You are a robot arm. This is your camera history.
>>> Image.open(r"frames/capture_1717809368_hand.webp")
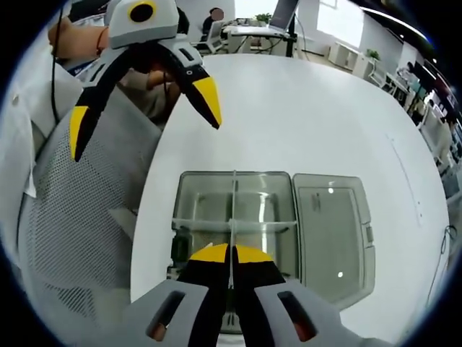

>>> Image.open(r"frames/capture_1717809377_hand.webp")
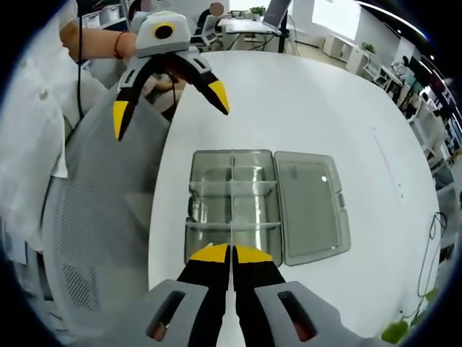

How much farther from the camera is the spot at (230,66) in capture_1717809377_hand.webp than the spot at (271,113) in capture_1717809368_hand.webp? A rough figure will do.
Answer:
17 centimetres.
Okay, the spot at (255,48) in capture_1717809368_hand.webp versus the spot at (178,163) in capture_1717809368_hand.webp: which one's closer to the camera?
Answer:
The spot at (178,163) in capture_1717809368_hand.webp.
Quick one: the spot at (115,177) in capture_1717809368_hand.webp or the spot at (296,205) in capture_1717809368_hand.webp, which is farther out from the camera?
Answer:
The spot at (115,177) in capture_1717809368_hand.webp.
